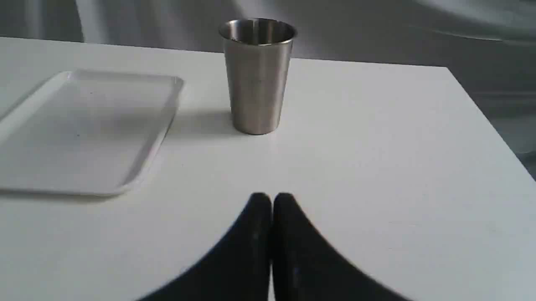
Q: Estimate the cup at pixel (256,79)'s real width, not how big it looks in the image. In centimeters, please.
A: Roughly 7.0 cm.
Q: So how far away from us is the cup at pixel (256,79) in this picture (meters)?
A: It's 0.411 m away.
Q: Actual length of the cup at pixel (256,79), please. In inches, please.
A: I make the cup at pixel (256,79) about 5.4 in.
